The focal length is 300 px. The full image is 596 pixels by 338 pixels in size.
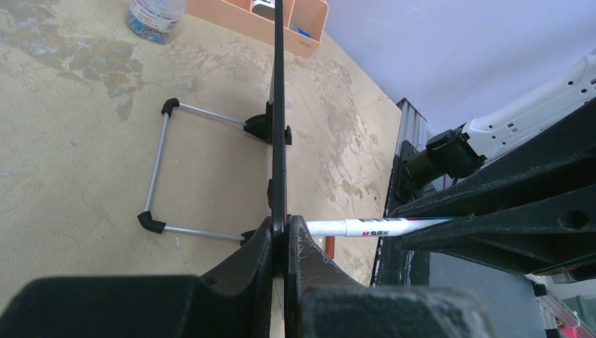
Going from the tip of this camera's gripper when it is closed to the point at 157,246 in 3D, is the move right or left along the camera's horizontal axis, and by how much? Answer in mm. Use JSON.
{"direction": "left", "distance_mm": 124}

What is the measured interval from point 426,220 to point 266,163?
26.9 cm

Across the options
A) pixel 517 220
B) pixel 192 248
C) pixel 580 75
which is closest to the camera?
pixel 517 220

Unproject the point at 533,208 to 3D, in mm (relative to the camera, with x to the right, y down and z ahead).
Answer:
(106, 16, 137)

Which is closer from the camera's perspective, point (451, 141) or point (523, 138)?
point (523, 138)

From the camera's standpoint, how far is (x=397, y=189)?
22.41 inches

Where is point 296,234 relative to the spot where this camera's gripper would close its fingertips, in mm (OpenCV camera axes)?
(6, -1, -31)

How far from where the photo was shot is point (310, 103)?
545 millimetres

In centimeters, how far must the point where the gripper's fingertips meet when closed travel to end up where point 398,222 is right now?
6.6

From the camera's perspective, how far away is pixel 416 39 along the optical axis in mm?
735

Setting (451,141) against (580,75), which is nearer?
(580,75)

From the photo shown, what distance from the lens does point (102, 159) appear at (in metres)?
0.28

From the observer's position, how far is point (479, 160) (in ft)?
1.66

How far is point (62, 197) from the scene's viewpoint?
24.6cm

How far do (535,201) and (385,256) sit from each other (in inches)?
13.19

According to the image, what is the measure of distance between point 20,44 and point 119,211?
0.614 ft

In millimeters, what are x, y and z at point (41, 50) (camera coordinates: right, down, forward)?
(-256, -119, 292)

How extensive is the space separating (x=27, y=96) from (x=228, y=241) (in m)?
0.22

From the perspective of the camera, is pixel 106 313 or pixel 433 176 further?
pixel 433 176

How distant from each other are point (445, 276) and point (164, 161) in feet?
1.62

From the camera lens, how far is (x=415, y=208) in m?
0.17

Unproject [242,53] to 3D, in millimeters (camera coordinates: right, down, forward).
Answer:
(-99, -194, 491)

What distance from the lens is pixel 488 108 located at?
0.78 m

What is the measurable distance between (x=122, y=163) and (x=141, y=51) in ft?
0.53

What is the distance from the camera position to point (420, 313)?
32 mm

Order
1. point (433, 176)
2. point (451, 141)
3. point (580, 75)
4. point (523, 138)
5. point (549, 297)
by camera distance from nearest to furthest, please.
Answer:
point (580, 75)
point (523, 138)
point (451, 141)
point (433, 176)
point (549, 297)

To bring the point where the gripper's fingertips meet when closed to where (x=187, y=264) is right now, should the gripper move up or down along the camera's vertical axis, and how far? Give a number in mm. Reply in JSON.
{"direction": "down", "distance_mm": 61}
